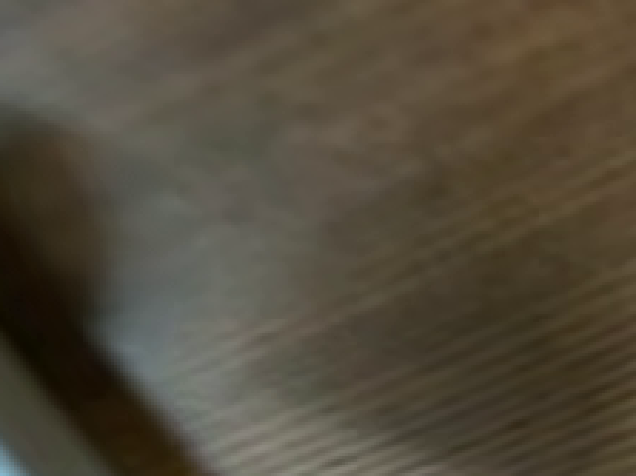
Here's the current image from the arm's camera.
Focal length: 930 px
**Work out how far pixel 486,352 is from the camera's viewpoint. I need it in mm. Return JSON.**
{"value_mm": 121}

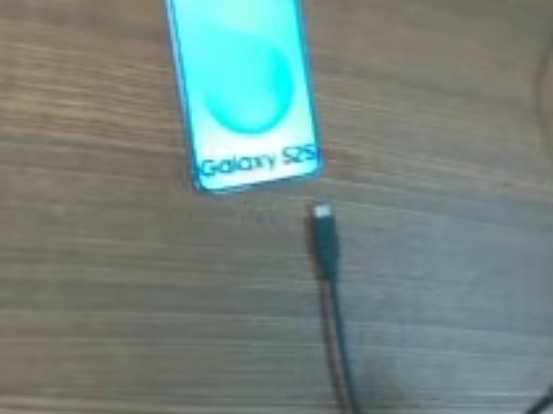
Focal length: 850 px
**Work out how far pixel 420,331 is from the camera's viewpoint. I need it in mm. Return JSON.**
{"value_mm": 482}

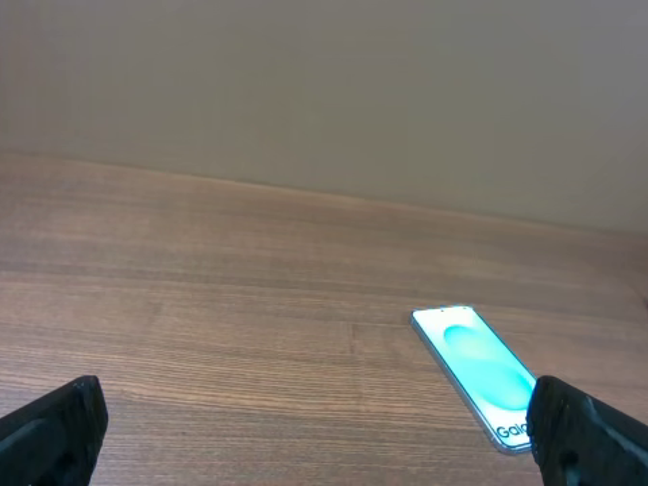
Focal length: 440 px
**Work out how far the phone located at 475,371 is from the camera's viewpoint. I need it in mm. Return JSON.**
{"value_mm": 350}

